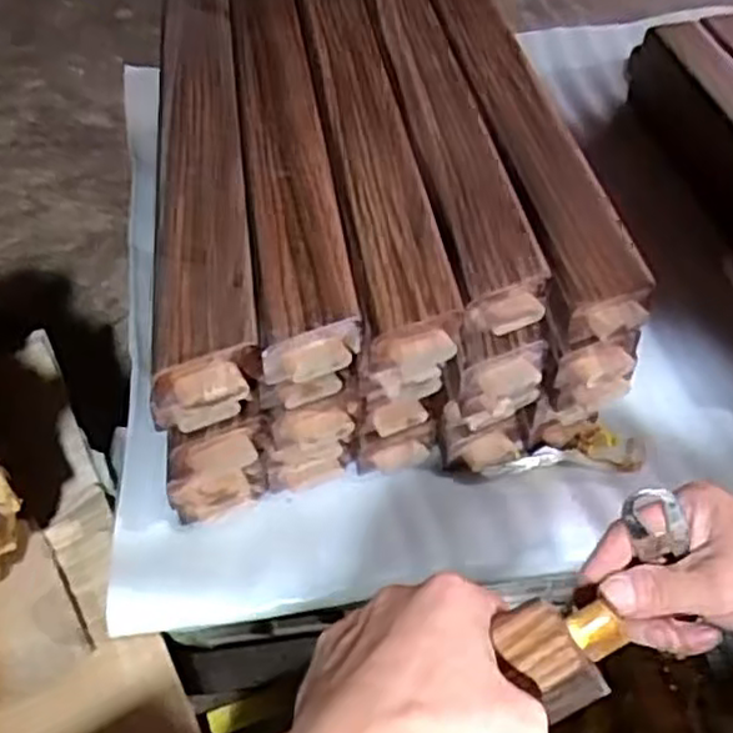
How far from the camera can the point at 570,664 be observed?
0.359m

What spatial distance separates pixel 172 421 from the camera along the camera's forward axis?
66.6 centimetres

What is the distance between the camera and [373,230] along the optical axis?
2.447 ft

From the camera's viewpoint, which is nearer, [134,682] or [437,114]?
[134,682]

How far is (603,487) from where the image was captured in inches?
30.25

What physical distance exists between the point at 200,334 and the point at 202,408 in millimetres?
56

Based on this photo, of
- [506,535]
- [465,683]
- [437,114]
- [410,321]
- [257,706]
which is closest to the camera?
[465,683]

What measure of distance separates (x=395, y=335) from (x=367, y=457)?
0.576 ft

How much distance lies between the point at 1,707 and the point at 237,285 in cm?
37.0

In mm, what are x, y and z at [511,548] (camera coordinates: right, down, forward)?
(124, 156, 726)

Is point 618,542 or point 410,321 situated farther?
point 410,321

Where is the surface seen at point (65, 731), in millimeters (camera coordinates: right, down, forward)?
(-225, 273, 640)

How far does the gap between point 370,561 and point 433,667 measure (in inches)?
14.41

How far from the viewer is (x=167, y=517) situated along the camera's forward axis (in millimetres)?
758

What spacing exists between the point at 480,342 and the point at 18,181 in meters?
1.057

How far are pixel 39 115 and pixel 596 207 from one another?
1.258 metres

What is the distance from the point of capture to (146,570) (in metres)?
0.699

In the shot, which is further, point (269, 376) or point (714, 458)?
point (714, 458)

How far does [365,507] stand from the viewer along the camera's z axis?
0.749 meters

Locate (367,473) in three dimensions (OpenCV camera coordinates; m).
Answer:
(0.001, 0.100, 0.793)

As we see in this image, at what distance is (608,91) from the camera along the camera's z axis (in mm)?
1393

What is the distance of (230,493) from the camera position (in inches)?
28.35

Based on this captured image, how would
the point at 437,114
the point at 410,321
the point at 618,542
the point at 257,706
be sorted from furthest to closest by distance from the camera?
1. the point at 437,114
2. the point at 257,706
3. the point at 410,321
4. the point at 618,542
